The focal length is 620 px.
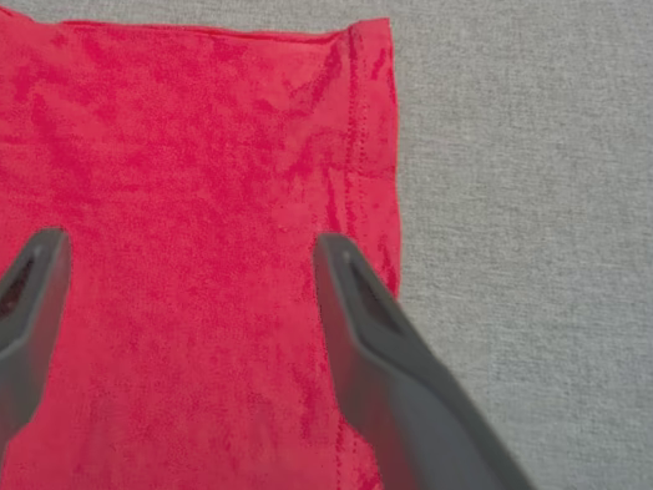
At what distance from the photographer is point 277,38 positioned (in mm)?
252

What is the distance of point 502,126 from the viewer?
260 millimetres

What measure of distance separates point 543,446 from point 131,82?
191 millimetres

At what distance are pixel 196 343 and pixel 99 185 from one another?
0.068 meters

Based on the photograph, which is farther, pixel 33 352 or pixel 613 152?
pixel 613 152

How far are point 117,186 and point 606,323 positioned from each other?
17.5cm

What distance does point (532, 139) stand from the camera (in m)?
0.260

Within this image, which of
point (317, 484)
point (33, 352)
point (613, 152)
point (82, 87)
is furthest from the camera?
point (613, 152)

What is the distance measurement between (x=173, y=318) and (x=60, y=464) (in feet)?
0.192

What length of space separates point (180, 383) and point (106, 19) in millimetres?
157

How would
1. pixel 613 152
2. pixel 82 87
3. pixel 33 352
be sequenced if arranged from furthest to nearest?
pixel 613 152 → pixel 82 87 → pixel 33 352

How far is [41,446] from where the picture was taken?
188 millimetres

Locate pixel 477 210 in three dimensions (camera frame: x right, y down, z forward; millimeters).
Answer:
(53, -13, 244)

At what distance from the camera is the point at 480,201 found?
24.6 centimetres

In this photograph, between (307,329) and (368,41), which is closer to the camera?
(307,329)

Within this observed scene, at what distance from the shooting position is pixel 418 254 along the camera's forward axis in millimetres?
234

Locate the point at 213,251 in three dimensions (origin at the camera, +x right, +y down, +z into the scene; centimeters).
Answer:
(-3.9, 0.3, 21.6)

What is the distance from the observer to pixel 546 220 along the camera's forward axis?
9.76 inches

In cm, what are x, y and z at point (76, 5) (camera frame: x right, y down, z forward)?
(-10.7, -10.5, 24.7)

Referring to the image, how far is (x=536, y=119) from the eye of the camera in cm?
26.4

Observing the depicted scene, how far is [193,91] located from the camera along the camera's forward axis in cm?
23.7

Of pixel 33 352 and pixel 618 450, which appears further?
pixel 618 450

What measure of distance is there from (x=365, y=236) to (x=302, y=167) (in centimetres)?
3.4
